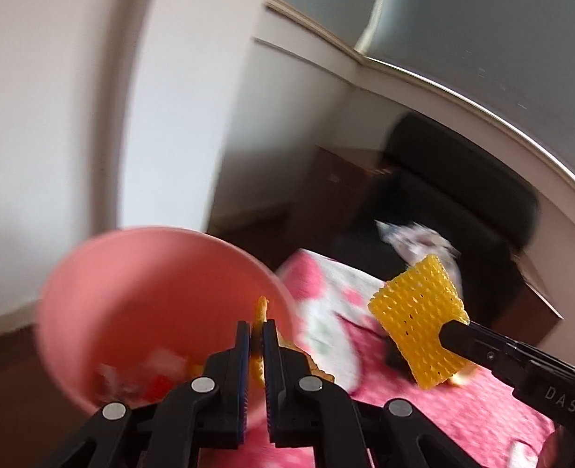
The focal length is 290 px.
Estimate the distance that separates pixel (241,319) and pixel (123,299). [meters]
0.148 metres
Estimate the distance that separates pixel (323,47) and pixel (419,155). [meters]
0.627 metres
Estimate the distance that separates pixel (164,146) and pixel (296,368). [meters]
0.606 metres
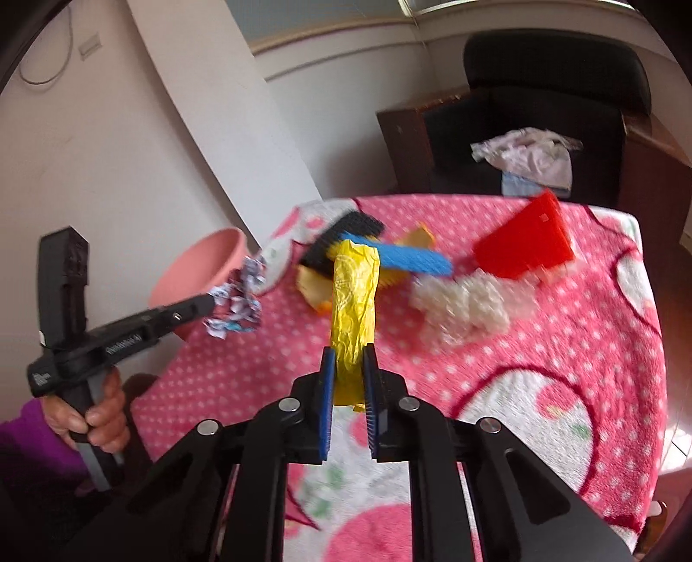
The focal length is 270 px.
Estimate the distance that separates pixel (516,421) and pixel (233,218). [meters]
0.977 metres
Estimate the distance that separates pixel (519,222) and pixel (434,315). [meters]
0.110 metres
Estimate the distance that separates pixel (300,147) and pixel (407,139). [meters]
0.496 metres
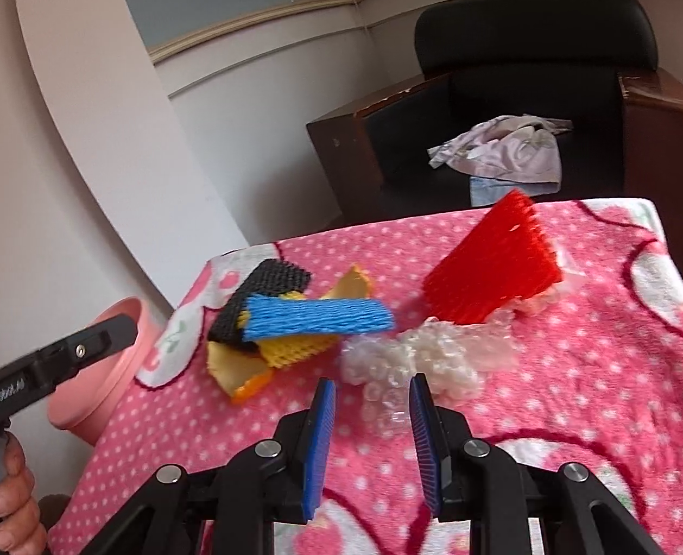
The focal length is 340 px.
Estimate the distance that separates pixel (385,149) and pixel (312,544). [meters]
0.795 metres
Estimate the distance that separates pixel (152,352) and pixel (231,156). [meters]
0.891 metres
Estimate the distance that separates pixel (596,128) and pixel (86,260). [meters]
1.410 metres
